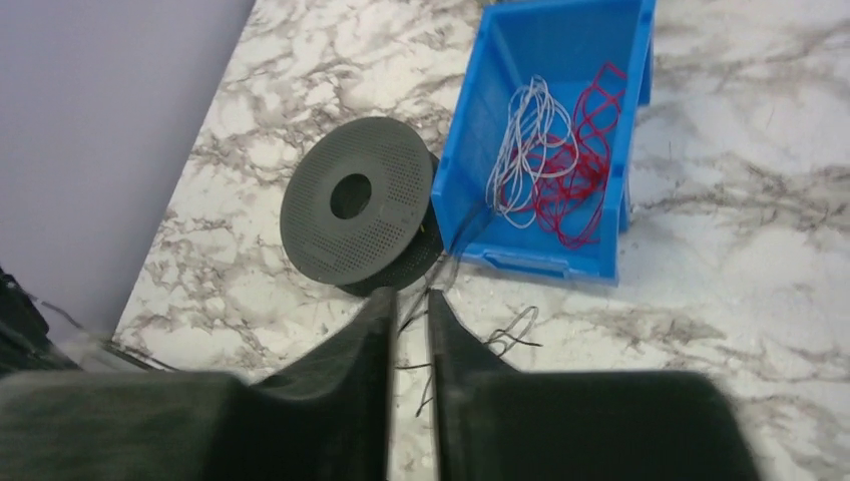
If only the left half of the picture were blacked out, would the blue bin at x=553, y=39 be mostly blacked out too?
Options: yes | no
no
After the wrist spins the camera 180 degrees about its viewing axis, where does the blue bin at x=553, y=39 appear, right or left?
Options: left | right
left
